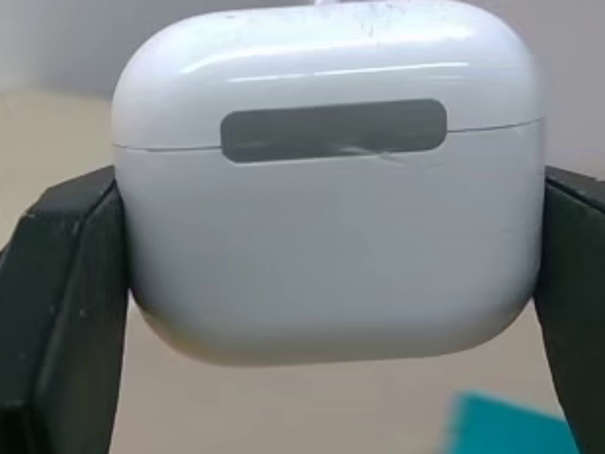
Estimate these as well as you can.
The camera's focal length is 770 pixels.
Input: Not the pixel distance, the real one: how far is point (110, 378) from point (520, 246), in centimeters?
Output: Just about 4.9 cm.
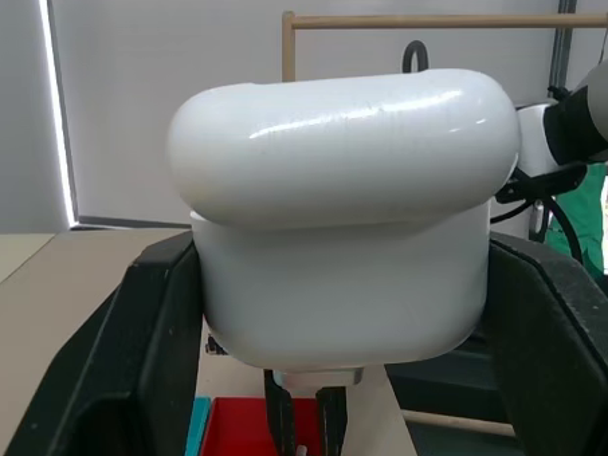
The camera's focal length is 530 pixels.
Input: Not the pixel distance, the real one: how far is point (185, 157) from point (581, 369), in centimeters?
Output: Just about 5.8 cm.
